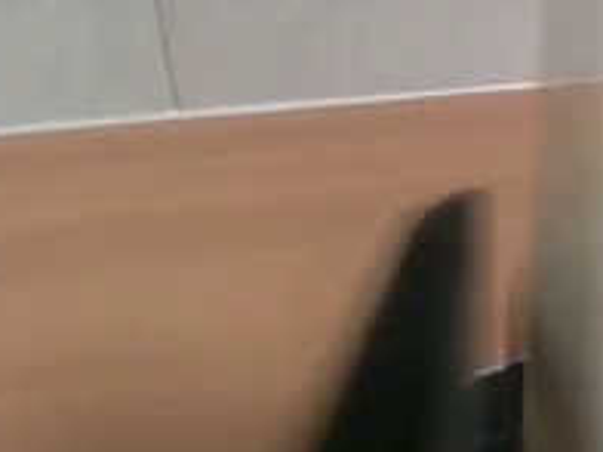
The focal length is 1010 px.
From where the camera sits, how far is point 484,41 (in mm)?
749

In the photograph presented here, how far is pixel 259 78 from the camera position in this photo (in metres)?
0.752

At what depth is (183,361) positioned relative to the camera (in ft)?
1.747

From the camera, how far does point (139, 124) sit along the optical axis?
711mm

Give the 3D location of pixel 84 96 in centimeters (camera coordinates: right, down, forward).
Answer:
(-14.5, -8.9, 74.6)

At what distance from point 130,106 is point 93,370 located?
27.3cm

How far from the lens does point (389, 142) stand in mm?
677

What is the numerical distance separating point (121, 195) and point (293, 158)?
0.109 m

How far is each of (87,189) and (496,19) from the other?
0.314m

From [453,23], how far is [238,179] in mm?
210

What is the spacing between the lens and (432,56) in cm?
75.2

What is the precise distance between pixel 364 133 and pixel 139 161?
0.476 ft

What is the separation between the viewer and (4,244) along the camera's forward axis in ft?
2.013

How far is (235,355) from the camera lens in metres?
0.532

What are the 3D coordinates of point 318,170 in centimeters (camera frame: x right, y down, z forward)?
(1.3, -3.6, 66.2)

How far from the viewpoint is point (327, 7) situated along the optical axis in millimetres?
726

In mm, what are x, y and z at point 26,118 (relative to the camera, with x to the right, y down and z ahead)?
(-183, -73, 747)

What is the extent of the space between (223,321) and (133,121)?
0.698 feet
